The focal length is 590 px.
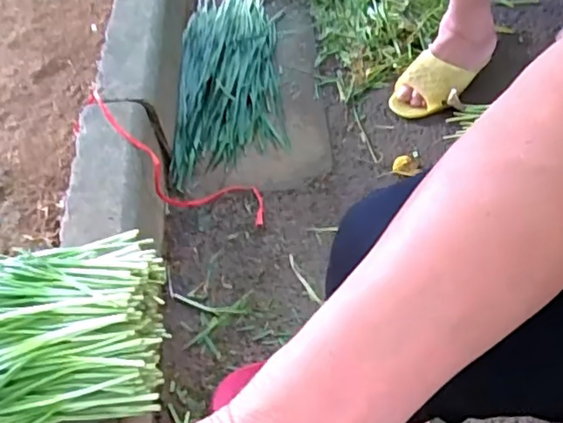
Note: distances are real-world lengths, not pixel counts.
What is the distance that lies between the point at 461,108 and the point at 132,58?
0.54 metres

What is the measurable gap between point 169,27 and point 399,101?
42.1 centimetres

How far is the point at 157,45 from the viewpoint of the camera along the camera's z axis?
97.5cm

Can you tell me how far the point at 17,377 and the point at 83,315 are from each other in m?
0.08

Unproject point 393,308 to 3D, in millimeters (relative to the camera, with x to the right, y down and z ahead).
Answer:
(42, 36, 218)

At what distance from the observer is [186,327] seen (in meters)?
0.81

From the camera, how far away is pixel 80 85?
96.3cm

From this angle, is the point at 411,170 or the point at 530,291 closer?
the point at 530,291

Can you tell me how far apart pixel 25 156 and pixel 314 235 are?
1.413 ft

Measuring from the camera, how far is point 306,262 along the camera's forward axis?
846mm

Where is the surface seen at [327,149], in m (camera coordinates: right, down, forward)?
(0.080, -0.106, 0.982)

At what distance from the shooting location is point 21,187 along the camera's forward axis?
0.84m

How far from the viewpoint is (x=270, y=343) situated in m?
0.77

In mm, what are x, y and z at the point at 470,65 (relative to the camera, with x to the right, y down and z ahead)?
(336, -260, 1005)

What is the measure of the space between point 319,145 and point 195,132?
20.8cm

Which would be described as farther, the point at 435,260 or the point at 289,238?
the point at 289,238

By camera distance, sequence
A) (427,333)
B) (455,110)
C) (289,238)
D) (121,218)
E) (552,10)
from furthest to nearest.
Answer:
(552,10), (455,110), (289,238), (121,218), (427,333)

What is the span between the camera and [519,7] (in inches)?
44.45

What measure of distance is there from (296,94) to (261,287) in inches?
15.55

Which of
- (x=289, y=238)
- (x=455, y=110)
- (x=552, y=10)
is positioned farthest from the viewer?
(x=552, y=10)

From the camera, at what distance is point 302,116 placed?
1.03 m

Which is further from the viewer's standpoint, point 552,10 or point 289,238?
point 552,10

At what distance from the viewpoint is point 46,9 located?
1.12 metres
